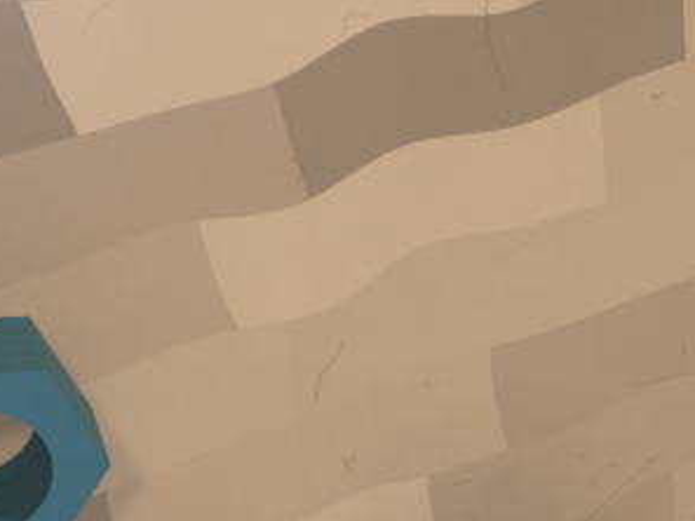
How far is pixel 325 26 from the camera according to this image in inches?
6.27

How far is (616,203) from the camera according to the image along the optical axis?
0.596ft

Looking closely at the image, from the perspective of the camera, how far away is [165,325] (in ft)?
0.552

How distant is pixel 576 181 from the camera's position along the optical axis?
178mm
